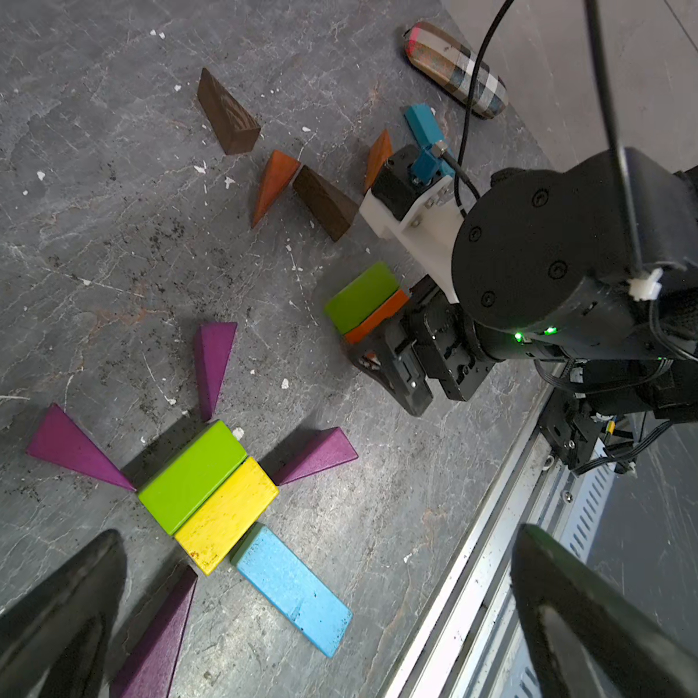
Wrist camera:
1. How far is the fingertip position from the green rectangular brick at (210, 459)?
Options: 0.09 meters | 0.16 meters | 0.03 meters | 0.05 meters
0.16 meters
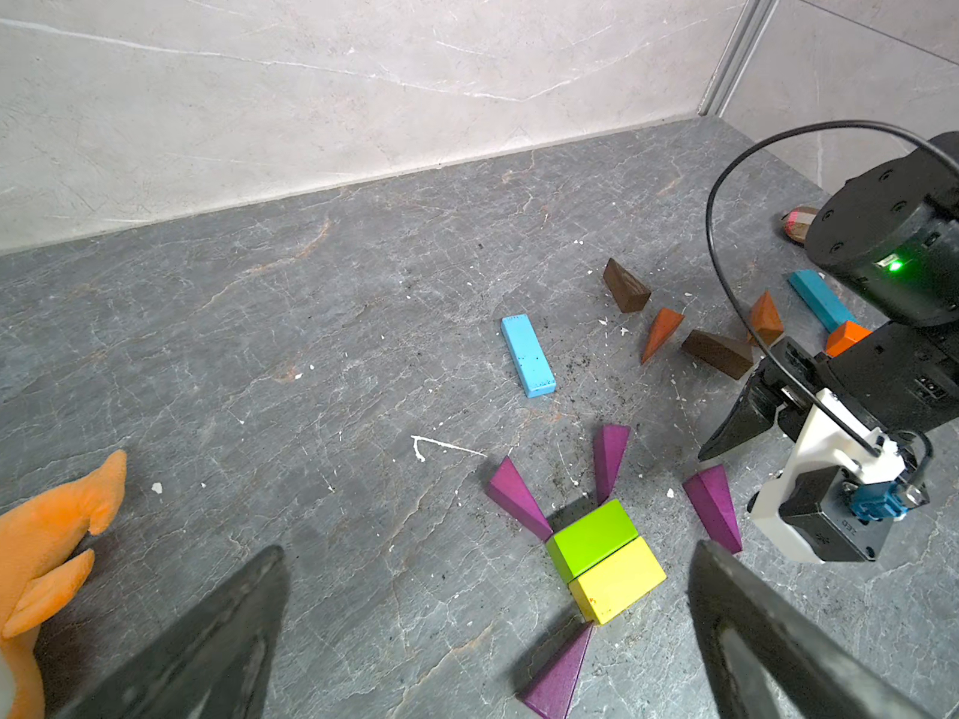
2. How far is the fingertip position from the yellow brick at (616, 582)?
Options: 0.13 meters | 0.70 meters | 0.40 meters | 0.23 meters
0.23 meters
